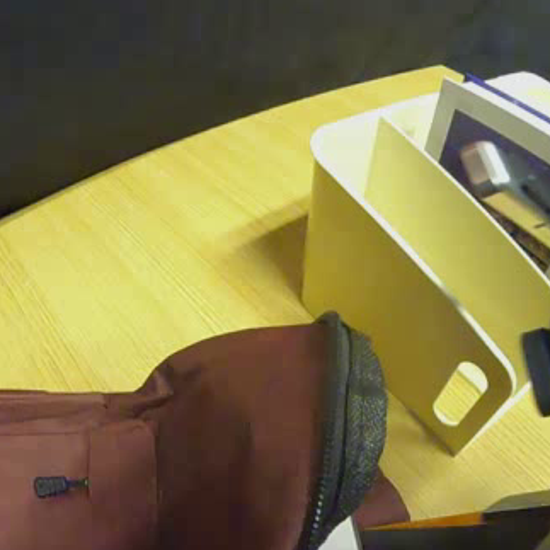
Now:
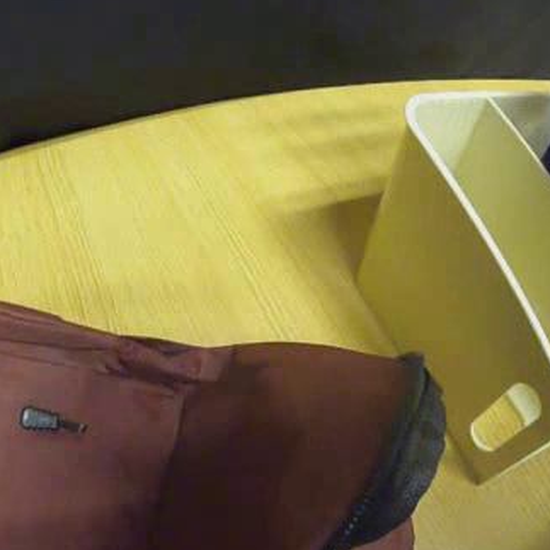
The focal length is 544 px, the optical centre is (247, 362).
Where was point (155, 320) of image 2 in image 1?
[132, 376]
